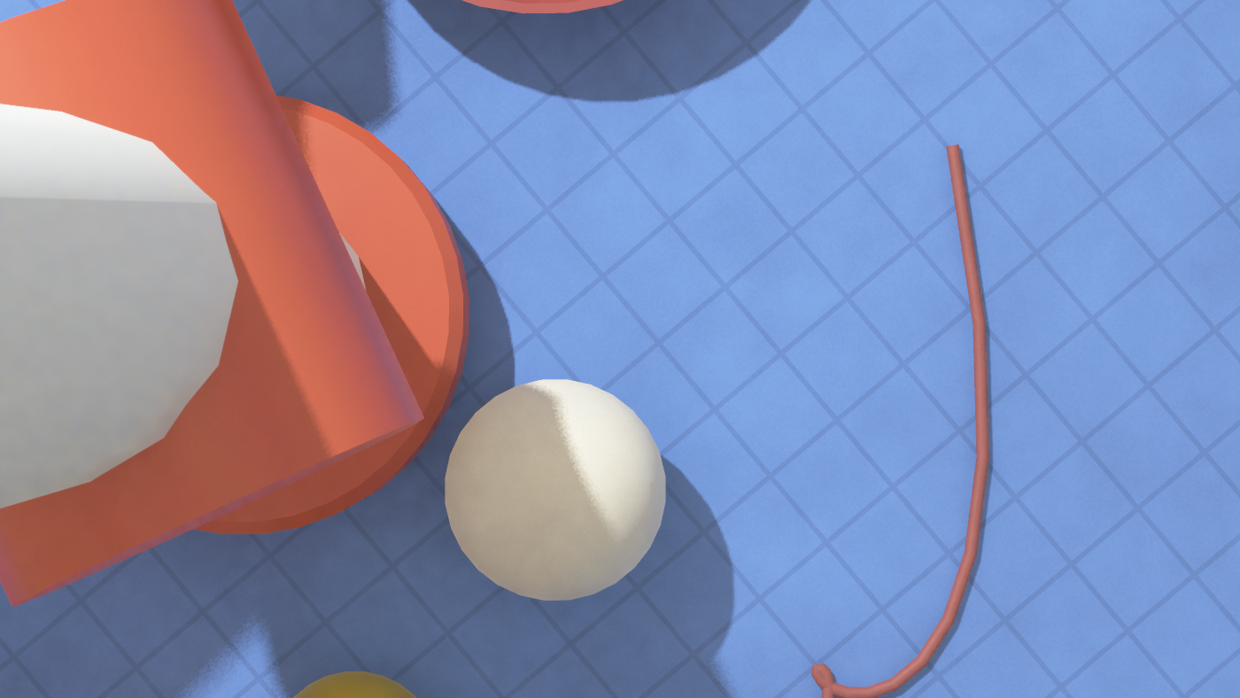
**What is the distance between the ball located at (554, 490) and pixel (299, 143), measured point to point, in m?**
0.133

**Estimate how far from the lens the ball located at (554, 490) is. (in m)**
0.649

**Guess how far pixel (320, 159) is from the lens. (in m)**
0.682

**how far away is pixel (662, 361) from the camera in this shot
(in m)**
0.716

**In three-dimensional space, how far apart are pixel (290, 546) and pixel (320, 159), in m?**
0.125

